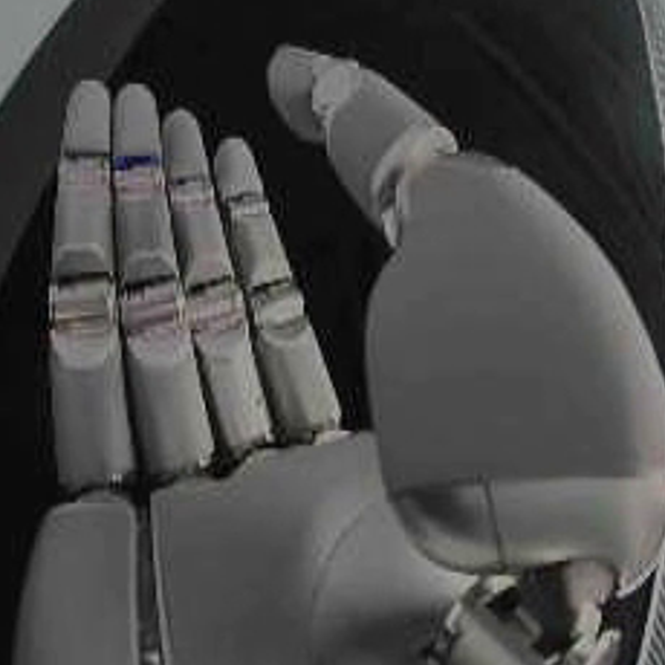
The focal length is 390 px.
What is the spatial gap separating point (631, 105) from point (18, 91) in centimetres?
216.1

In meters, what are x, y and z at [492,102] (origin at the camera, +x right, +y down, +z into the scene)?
(0.448, -0.492, 0.937)

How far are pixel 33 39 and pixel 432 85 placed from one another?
2.929ft

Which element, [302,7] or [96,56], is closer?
[96,56]

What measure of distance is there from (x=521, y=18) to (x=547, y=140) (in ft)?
1.21

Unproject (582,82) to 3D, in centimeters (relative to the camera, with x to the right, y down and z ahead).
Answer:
(98.4, -72.6, 118.4)

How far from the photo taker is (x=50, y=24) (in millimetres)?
143

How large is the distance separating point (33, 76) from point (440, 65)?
92.8cm

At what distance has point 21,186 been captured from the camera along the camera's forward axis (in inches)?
8.25

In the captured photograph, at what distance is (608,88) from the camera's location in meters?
1.29

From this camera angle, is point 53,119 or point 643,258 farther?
point 643,258

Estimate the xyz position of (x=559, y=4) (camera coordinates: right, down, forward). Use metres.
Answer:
(0.942, -1.019, 1.171)

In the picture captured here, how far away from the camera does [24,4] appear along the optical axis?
116 mm

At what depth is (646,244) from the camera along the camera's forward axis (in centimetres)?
133.3

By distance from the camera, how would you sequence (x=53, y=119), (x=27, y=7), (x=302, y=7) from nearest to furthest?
(x=27, y=7), (x=53, y=119), (x=302, y=7)

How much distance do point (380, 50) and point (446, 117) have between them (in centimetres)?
21.3

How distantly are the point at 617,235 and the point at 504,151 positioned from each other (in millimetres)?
659

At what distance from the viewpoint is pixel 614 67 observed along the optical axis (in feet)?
4.42

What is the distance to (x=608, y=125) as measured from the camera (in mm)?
1252

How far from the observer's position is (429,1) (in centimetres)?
85.3

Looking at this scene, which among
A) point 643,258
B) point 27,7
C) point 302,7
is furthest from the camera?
point 643,258

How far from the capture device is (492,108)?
3.062ft

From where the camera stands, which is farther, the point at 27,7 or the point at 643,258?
the point at 643,258
